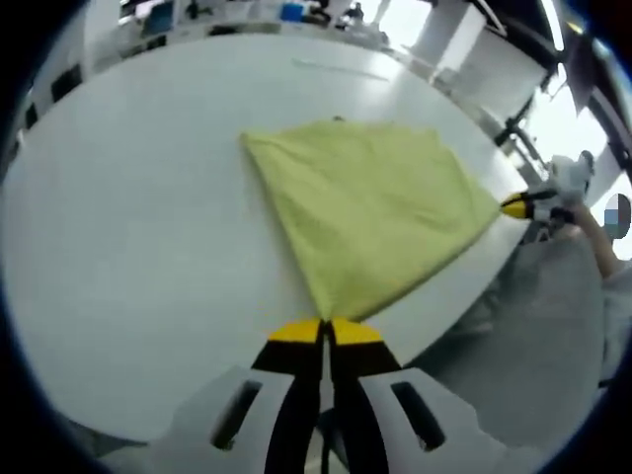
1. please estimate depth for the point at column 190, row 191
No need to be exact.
16 cm
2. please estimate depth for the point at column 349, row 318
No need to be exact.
14 cm
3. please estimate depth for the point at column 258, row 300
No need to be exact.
13 cm
